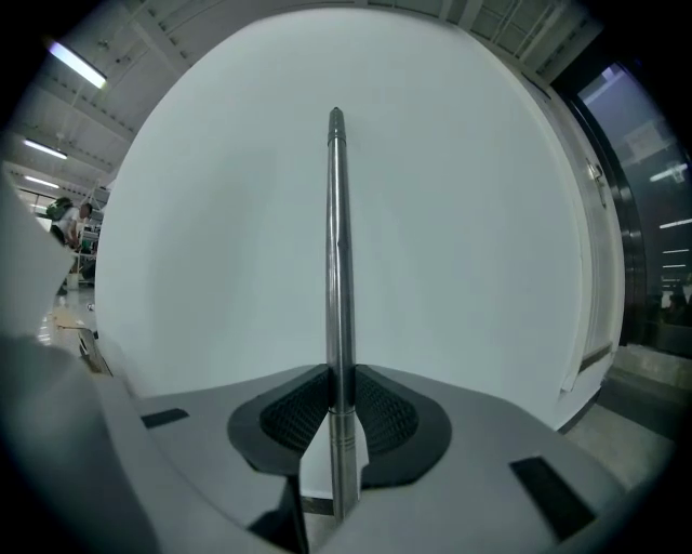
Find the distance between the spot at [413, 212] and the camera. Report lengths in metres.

0.172 meters.

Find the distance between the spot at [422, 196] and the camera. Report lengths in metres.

0.175 meters.

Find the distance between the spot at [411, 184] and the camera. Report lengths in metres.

0.178 meters.

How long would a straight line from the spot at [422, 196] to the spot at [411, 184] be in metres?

0.021 meters.

